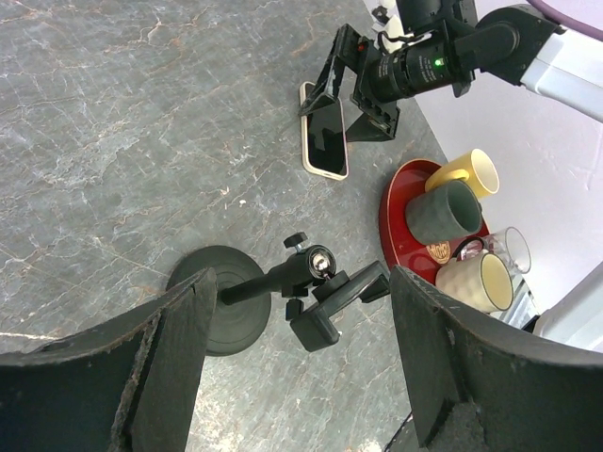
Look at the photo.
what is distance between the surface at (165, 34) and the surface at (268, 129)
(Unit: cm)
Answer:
The distance is about 16.6 centimetres.
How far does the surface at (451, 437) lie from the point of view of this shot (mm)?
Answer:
Close to 86 millimetres.
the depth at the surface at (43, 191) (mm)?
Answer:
The camera is 320 millimetres from the surface at (43, 191).
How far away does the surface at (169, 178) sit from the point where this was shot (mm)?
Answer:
The depth is 392 millimetres.
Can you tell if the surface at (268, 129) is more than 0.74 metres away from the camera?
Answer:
no
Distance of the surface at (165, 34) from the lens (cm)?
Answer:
That's 44.4 centimetres.
